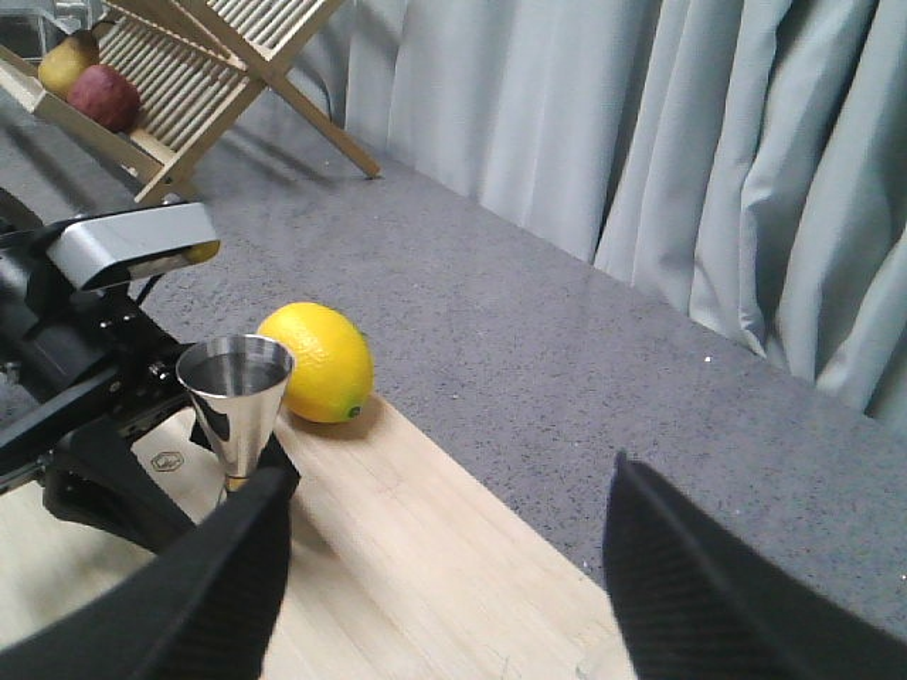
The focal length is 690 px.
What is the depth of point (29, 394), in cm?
31.4
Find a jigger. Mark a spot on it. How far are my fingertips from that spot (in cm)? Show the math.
Where the fingertips would meet: at (462, 513), depth: about 11.7 cm
Jigger: at (234, 376), depth: about 30.6 cm
Forward = object depth - fingertip depth = 30.6 - 11.7 = 18.9 cm
Right of the fingertips: about -9.9 cm
Down from the fingertips: about -0.9 cm
Total distance = sqrt(forward^2 + right^2 + down^2) = sqrt(18.9^2 + (-9.9)^2 + (-0.9)^2) = 21.4 cm
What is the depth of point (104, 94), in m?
0.774
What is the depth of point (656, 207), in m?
0.643
